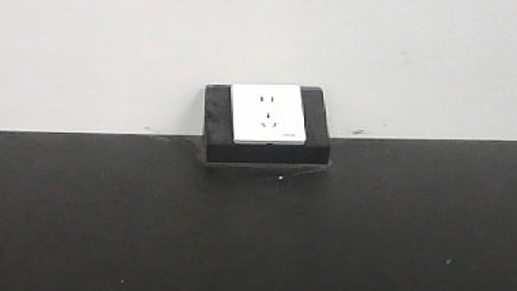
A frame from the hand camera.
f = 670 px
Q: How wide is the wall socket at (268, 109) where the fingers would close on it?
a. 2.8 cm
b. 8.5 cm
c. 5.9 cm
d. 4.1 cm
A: b
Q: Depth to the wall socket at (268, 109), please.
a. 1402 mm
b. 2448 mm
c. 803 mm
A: c
